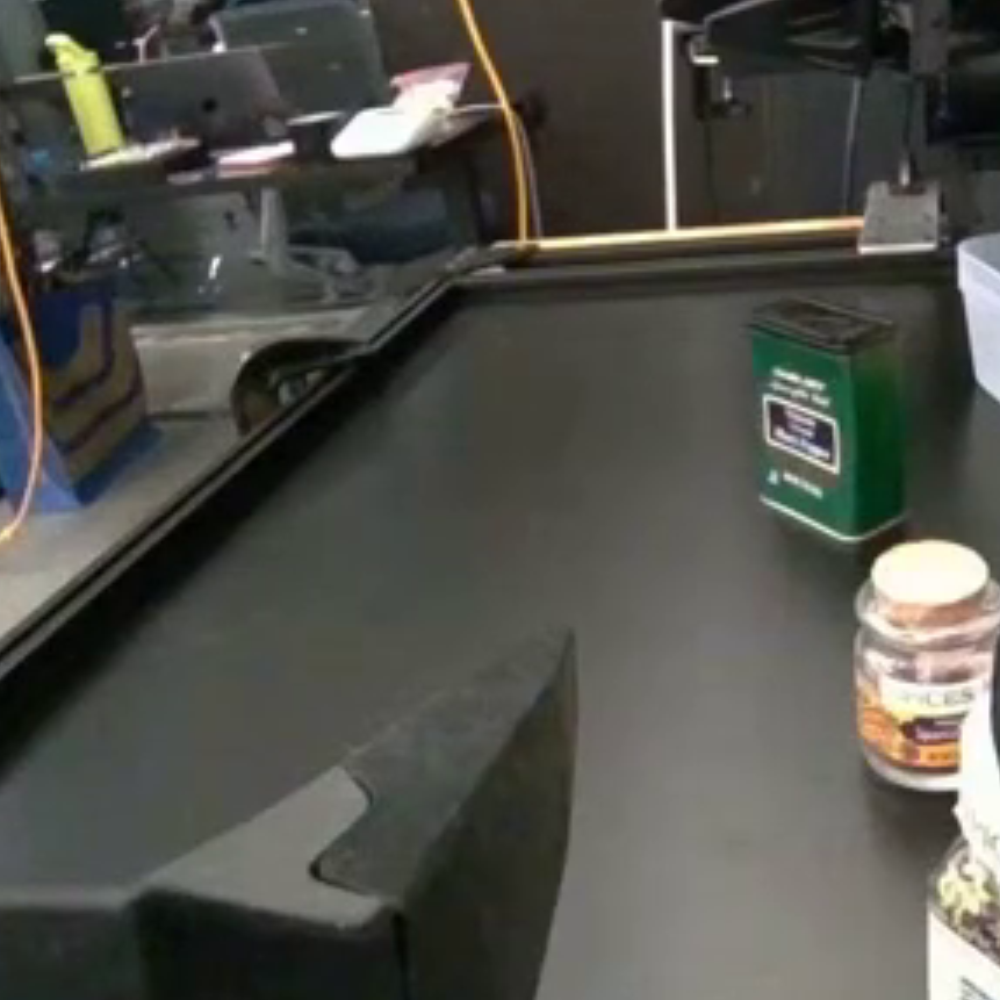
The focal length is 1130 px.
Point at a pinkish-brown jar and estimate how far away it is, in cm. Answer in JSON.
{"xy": [921, 656], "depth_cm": 29.1}
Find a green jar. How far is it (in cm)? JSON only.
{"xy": [824, 423], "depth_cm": 42.3}
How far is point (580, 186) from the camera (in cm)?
269.9
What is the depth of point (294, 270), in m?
3.33
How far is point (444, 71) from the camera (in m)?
2.67
